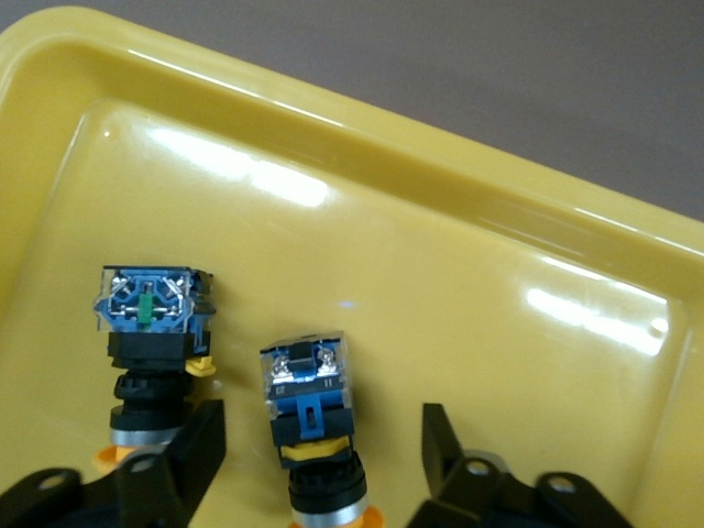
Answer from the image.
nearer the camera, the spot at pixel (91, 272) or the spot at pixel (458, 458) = the spot at pixel (458, 458)
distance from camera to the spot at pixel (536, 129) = 18.9 cm
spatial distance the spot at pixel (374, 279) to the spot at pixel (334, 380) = 5.0 cm
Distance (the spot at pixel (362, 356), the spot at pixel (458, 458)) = 7.3 cm
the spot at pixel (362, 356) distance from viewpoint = 18.3 cm
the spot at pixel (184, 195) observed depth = 18.8 cm
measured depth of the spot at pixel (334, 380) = 15.2 cm
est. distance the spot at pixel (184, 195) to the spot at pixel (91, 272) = 5.3 cm
